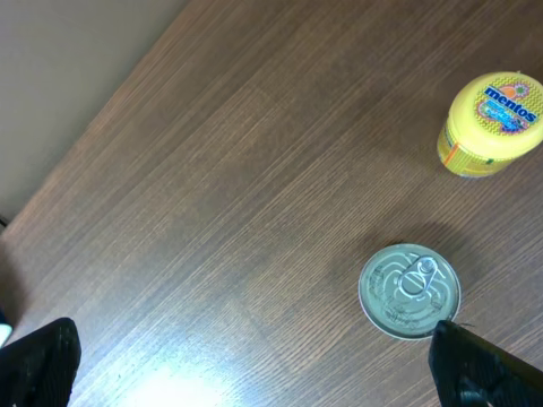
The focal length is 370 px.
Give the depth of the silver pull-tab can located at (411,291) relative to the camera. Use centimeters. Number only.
29.7
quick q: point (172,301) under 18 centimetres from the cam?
nope
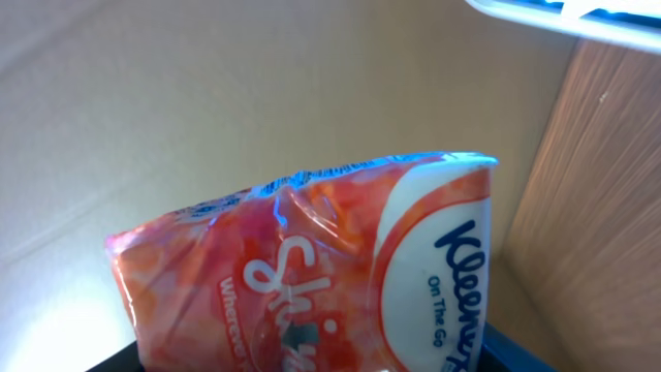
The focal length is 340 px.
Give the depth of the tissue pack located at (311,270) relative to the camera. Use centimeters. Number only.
6.3
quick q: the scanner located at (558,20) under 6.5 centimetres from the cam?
nope
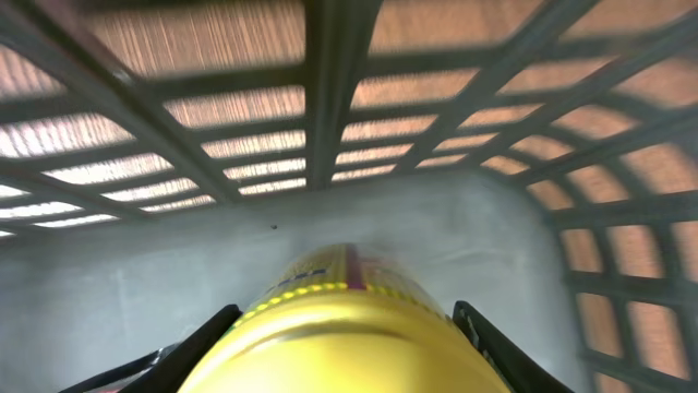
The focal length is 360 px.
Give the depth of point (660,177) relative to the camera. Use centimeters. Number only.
10.4
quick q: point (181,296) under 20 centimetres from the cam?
yep
